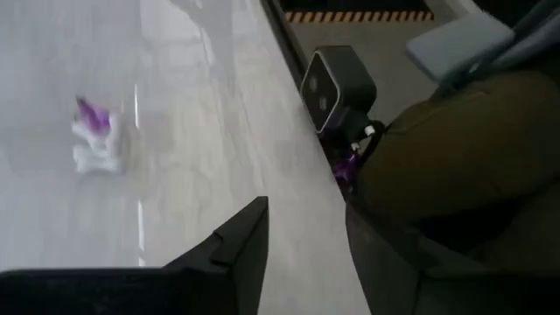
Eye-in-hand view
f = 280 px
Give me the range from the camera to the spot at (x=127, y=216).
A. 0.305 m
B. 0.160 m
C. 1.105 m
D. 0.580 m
B.
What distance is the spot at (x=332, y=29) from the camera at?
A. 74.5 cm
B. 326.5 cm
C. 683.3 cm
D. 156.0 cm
D.
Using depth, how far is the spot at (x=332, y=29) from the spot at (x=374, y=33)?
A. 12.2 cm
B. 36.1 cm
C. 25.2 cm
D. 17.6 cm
C.
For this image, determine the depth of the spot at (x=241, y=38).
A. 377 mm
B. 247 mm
B.
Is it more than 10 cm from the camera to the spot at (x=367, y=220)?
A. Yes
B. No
B.
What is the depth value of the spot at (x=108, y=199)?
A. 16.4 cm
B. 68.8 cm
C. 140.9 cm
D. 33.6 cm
A.
